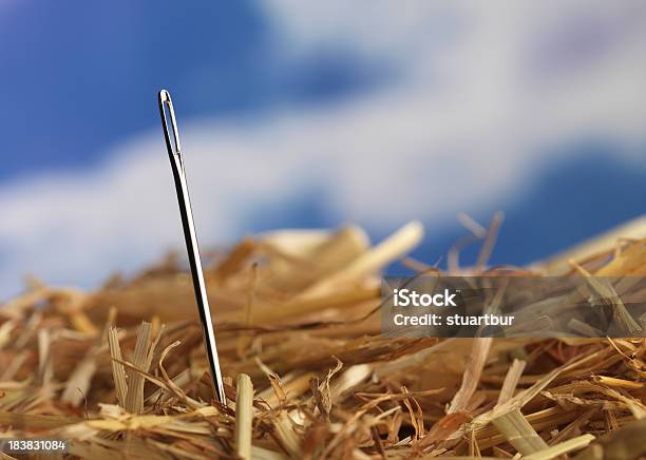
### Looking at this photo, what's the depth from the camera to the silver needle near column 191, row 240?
Roughly 19 cm.

